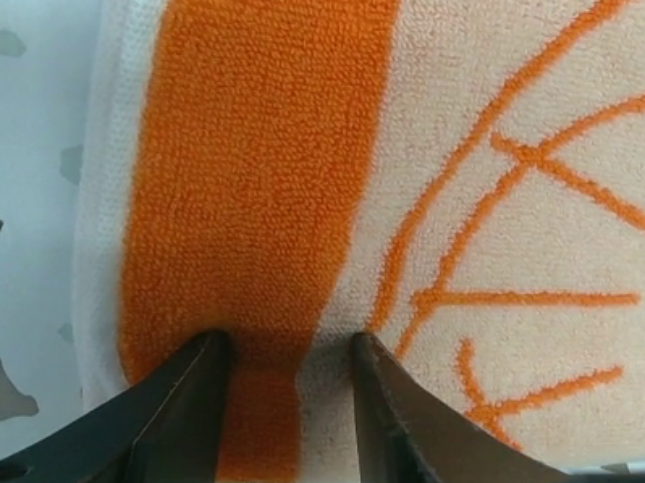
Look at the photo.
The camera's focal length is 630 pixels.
How far is the surface at x=451, y=446 from where the picture was taken? Report lengths in inches. 3.2
Depth of the surface at x=529, y=310 from the viewer? Report lengths in inches. 6.4
Compare the depth of the surface at x=435, y=281 and the surface at x=96, y=86; which is closer to the camera? surface at x=96, y=86
I wonder if the surface at x=167, y=86 is further away from the camera than the surface at x=309, y=412. (Y/N) N
How far are the surface at x=309, y=412 and the surface at x=451, y=446 from each other? Report lengths in inches. 3.0
What's the z-distance of the surface at x=550, y=406 from the camera? Report lengths in inches. 6.8
